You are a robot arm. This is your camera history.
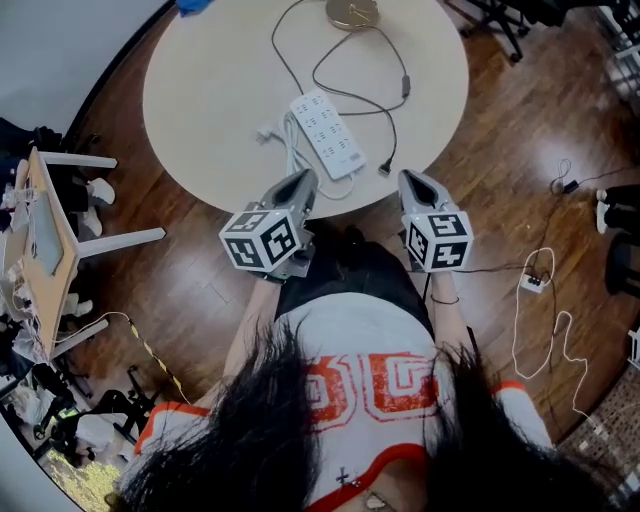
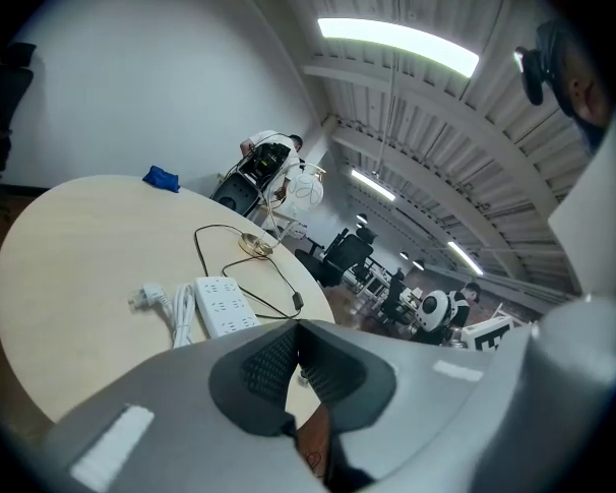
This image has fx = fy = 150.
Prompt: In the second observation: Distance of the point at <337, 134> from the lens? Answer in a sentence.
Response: That's 257 cm.

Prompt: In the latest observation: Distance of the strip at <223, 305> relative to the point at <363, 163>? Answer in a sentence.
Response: My estimate is 399 cm.

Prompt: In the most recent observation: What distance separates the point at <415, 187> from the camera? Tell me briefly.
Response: Roughly 286 cm.

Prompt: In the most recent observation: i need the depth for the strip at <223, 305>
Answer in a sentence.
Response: It's about 23 cm away.

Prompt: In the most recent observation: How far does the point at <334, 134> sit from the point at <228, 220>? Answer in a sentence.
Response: They're about 295 cm apart.

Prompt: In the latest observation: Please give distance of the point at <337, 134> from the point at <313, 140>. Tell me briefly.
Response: About 54 cm apart.

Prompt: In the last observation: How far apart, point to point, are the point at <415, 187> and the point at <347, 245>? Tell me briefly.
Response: Approximately 255 cm.

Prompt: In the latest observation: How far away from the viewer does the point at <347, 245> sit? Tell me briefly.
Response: Maybe 172 cm.

